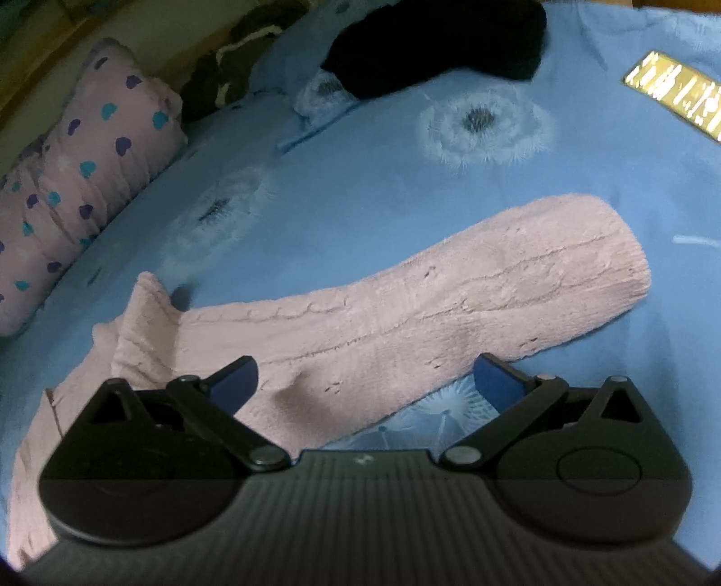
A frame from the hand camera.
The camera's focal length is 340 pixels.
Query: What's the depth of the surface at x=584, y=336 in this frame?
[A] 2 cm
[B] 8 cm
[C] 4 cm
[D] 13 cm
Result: D
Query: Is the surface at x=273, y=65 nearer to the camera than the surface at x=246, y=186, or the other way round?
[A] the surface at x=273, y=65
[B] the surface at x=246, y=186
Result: B
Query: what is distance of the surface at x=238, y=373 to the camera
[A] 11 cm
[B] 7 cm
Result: A
